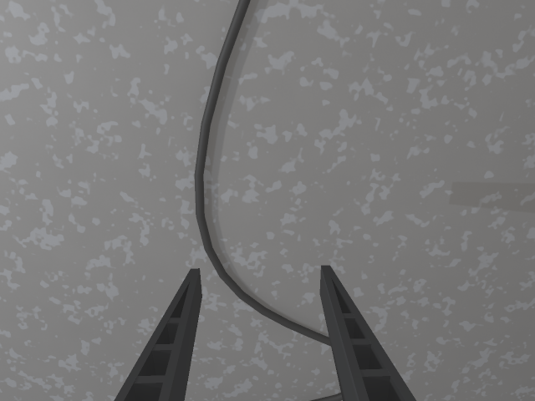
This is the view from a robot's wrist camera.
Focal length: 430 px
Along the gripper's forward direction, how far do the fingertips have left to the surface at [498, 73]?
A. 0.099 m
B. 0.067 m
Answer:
A. 0.099 m
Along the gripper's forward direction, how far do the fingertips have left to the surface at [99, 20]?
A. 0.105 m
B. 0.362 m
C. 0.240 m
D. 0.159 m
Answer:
A. 0.105 m
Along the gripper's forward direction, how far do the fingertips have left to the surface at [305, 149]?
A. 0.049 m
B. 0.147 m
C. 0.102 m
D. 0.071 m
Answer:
C. 0.102 m
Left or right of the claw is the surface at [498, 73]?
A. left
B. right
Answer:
B. right
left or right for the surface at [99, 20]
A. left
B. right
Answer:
A. left
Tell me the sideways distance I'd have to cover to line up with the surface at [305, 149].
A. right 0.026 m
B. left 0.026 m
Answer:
A. right 0.026 m
